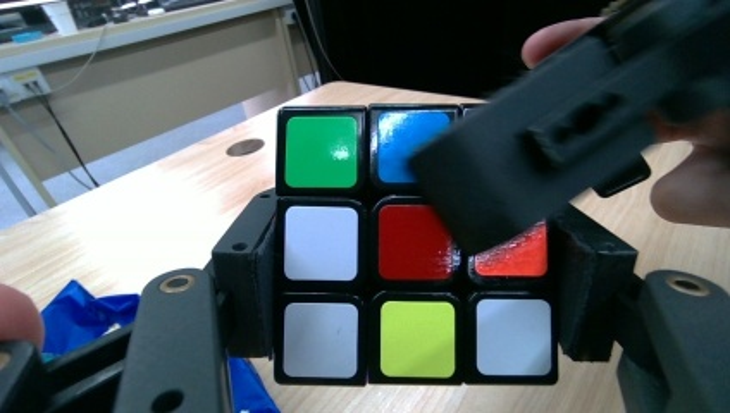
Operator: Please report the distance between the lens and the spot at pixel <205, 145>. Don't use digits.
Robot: five hundred millimetres
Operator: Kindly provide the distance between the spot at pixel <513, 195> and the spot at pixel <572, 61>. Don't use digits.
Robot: twenty-four millimetres
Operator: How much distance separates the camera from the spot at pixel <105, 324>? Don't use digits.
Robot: two hundred twenty-four millimetres
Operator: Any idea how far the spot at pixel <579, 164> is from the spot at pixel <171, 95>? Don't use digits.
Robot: one thousand seven hundred five millimetres
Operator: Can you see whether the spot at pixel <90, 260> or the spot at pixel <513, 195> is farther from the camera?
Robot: the spot at pixel <90, 260>
